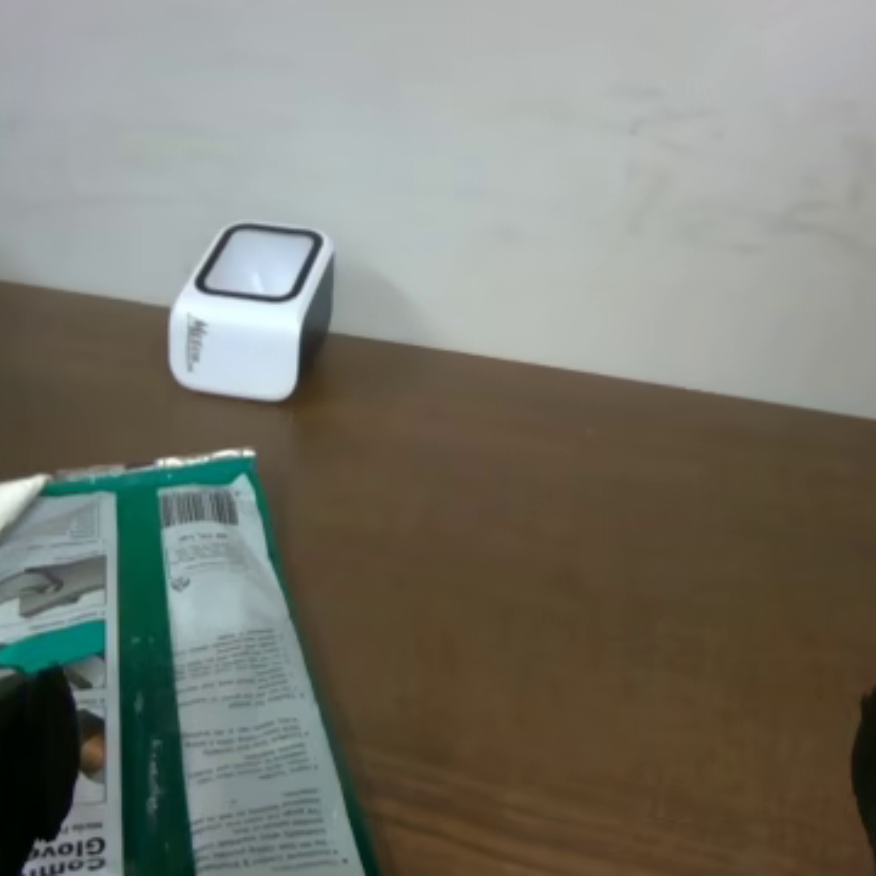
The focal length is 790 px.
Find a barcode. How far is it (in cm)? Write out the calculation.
Position in the image: (191, 507)
Edge pixels: (161, 509), (234, 506)
Size in the image = sqrt((234 - 161)**2 + (509 - 506)**2) = 73 px
True size ~ 3.6 cm
Distance from the camera = focal length * true size / size in the image = 790 * 3.6 / 73 = 39.0 cm
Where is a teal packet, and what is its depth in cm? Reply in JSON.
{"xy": [125, 592], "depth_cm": 33.9}
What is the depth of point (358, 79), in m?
0.565
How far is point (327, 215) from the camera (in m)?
0.619
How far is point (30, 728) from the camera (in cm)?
8.9
